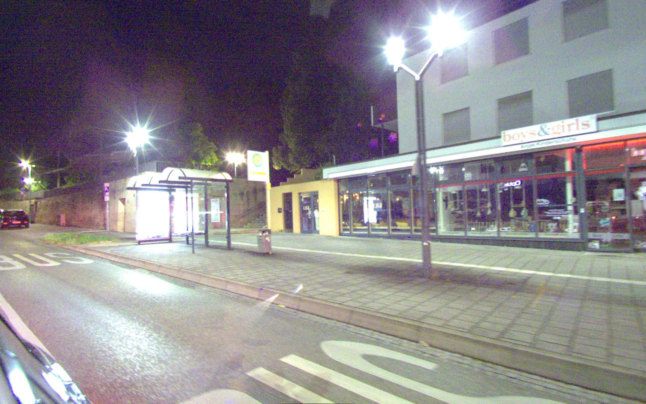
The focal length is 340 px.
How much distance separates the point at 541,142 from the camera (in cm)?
978

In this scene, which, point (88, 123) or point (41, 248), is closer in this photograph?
point (41, 248)

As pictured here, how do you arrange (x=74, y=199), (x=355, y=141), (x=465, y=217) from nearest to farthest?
(x=465, y=217), (x=355, y=141), (x=74, y=199)

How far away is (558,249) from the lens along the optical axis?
32.2 feet

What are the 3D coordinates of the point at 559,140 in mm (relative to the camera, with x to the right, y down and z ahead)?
(6790, -1636, 9447)

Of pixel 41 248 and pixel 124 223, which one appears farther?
pixel 124 223

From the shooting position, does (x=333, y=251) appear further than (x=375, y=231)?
No

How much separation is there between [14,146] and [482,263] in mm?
84976

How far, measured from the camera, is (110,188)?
2283 cm

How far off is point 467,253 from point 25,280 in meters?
10.9

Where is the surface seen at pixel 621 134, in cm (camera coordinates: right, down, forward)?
(781, -165, 862)

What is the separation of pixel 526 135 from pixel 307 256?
738 centimetres

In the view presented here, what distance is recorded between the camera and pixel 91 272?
829 cm

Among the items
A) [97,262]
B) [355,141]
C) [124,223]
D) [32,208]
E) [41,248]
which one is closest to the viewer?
[97,262]

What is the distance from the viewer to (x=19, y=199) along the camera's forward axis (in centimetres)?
4104

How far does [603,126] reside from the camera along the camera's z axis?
8.72 meters

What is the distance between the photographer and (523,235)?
10.7 m

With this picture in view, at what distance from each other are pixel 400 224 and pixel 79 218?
26.0 m

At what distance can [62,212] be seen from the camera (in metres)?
29.5

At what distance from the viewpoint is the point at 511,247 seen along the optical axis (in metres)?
10.7

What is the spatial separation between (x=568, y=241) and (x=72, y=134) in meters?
62.7

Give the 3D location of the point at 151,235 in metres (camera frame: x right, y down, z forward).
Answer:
(-7.02, 1.42, 14.17)

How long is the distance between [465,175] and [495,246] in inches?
99.8
